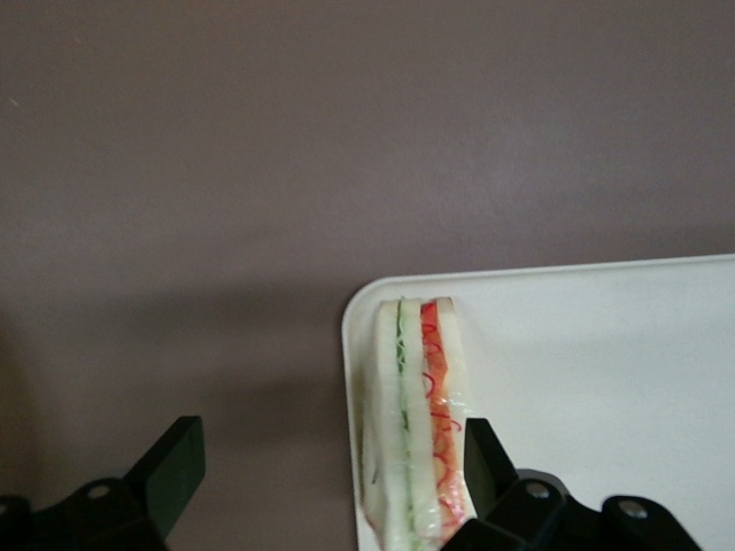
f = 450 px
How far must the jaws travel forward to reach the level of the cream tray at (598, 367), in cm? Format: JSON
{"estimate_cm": 13.5}
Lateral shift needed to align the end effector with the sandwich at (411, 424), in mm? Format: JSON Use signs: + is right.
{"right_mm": 34}
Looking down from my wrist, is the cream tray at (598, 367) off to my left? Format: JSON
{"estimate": false}
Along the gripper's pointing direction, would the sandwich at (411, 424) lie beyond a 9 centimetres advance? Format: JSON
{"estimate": false}
